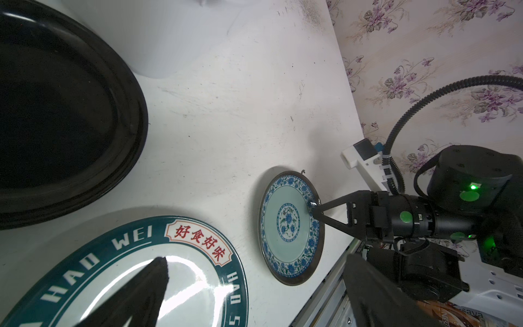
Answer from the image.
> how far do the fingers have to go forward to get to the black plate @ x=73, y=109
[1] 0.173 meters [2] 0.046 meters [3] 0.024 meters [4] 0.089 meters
4
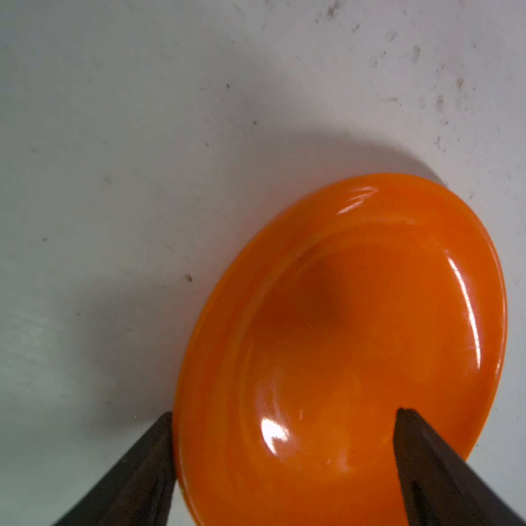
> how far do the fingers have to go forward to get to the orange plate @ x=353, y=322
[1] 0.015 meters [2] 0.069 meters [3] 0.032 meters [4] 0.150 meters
3
